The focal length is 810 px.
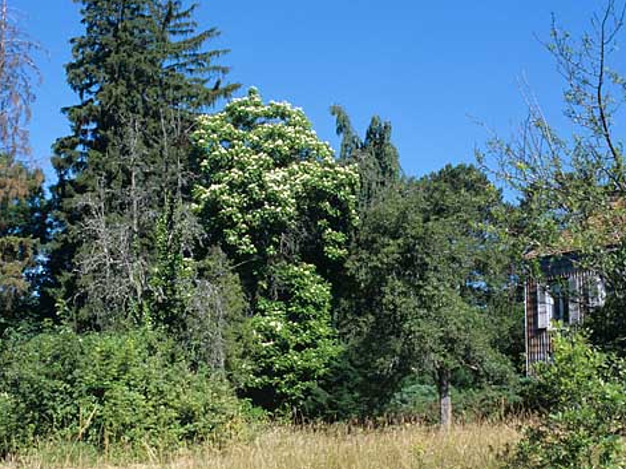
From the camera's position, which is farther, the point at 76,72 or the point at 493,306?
the point at 76,72

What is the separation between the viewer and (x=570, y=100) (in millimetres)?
5918

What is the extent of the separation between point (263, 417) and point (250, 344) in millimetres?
4262

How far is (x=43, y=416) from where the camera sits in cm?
1316

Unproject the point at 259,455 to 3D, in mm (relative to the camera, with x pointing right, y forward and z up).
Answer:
(-507, 7693, -2102)

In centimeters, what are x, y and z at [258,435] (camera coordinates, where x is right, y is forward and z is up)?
(-76, 1122, -279)

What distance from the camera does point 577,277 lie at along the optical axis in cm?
546

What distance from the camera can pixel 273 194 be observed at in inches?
1018

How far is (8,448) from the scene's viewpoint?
12.3 m

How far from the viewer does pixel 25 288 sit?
2557 centimetres

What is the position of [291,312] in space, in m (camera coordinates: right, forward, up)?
(-0.68, 25.98, -2.51)

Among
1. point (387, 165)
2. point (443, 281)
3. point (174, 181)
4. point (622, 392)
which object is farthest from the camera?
point (387, 165)

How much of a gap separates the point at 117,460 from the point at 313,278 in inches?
724

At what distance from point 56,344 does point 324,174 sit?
1423cm

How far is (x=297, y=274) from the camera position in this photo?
26084 mm

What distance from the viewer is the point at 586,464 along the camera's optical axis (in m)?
4.00

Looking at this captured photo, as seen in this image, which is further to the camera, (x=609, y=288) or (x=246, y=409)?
(x=246, y=409)

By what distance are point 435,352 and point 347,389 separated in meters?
5.18

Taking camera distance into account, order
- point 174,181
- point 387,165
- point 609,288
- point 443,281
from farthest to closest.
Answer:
point 387,165 → point 174,181 → point 443,281 → point 609,288

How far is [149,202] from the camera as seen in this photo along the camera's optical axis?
24311 millimetres

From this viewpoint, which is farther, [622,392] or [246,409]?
[246,409]

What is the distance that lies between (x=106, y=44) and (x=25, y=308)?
9.29 metres

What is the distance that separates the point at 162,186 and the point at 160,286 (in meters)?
5.39
